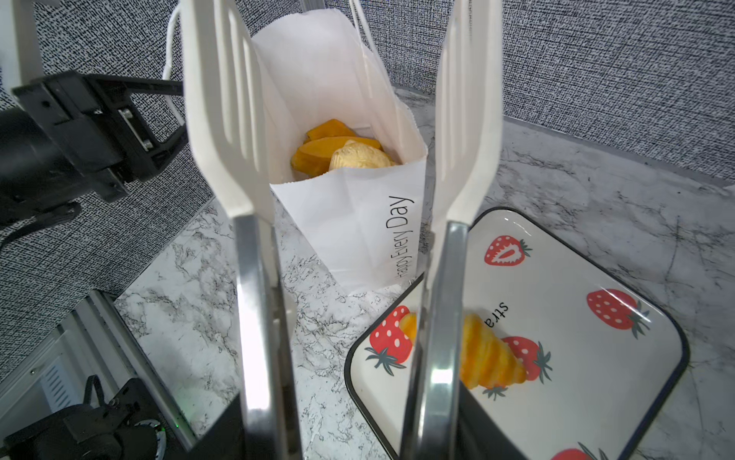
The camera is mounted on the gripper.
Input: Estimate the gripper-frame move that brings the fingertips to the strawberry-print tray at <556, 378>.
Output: 238mm to the right, then 211mm down, then 143mm forward
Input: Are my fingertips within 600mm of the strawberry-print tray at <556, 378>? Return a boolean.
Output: True
